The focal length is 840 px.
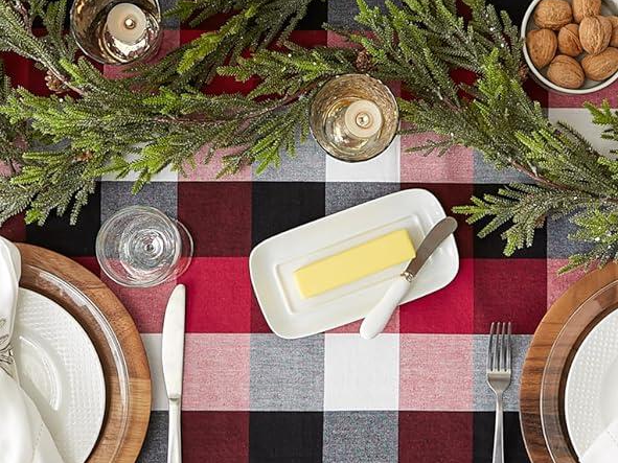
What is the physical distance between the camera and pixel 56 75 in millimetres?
1193

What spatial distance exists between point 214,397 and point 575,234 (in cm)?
58

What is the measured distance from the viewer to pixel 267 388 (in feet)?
4.07

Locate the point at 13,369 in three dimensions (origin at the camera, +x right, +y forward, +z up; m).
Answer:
(-0.42, 1.21, -0.20)

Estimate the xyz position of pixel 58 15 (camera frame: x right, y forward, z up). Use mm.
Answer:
(-358, 1217, 310)

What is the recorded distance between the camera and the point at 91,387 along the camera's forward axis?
4.01 feet

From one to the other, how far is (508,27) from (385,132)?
0.24 meters

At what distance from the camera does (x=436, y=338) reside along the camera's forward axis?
48.6 inches

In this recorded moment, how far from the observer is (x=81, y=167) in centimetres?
121

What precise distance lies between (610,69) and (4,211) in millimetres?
884

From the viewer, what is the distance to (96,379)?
1221mm

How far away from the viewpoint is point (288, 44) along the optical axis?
46.4 inches

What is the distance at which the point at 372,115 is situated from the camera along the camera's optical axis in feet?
3.89

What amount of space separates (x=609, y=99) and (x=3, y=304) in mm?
923

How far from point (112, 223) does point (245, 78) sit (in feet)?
0.92

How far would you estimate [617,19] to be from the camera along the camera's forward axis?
1.19 m

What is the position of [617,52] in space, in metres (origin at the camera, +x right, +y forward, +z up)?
(0.44, 1.18, 0.25)

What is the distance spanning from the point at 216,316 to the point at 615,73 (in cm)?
67
